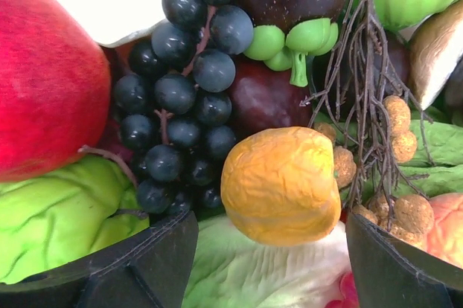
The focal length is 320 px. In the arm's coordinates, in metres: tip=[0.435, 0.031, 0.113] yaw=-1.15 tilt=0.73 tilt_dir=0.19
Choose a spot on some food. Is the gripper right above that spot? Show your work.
Food: pixel (281, 182)
Where the gripper would land: (270, 218)
Error right in the image ≈ 0.004 m
Error up in the image ≈ 0.018 m
Image right, in the arm's axes = (cos(yaw), sin(yaw)) = (cos(-1.15), sin(-1.15)) = (0.408, -0.913)
Image up, in the arm's axes = (-sin(yaw), cos(yaw)) = (0.913, 0.408)
Move = error right × image right + error up × image up = 0.004 × (0.408, -0.913) + 0.018 × (0.913, 0.408) = (0.018, 0.004) m
Goal = tip + move = (0.435, 0.031) + (0.018, 0.004) = (0.453, 0.035) m
Length of the move = √(0.018² + 0.004²) = 0.018 m
Lined up (within 0.02 m)? 0.018 < 0.02, so yes
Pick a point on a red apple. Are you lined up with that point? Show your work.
Red apple: pixel (24, 82)
Where the gripper would land: (270, 218)
Error right in the image ≈ -0.080 m
Error up in the image ≈ 0.056 m
Image right, in the arm's axes = (cos(yaw), sin(yaw)) = (cos(-1.15), sin(-1.15)) = (0.408, -0.913)
Image up, in the arm's axes = (-sin(yaw), cos(yaw)) = (0.913, 0.408)
Move = error right × image right + error up × image up = -0.080 × (0.408, -0.913) + 0.056 × (0.913, 0.408) = (0.018, 0.096) m
Goal = tip + move = (0.435, 0.031) + (0.018, 0.096) = (0.453, 0.127) m
Length of the move = √(0.018² + 0.096²) = 0.098 m
Lined up (within 0.02 m)? 0.098 ≥ 0.02, so no
